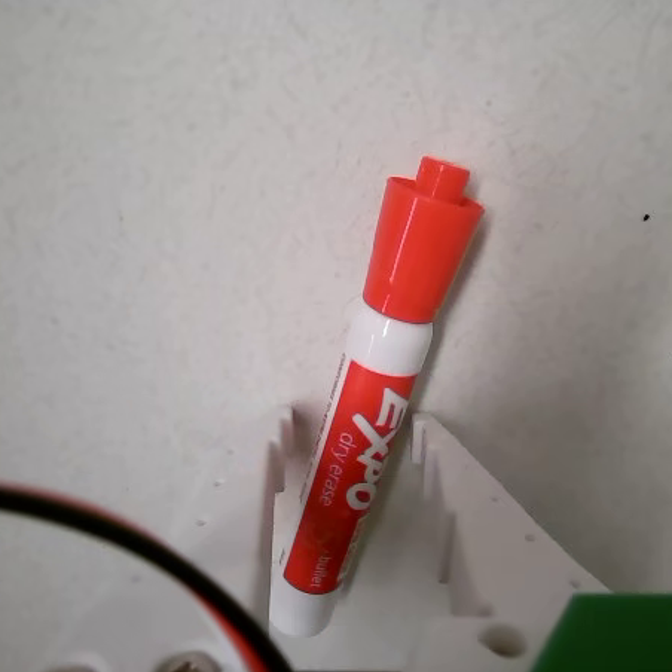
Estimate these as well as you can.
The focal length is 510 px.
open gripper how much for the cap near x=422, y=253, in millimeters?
19 mm

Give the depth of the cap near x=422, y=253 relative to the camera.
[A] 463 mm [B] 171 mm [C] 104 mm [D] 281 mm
C

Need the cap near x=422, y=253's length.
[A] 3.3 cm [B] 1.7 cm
A

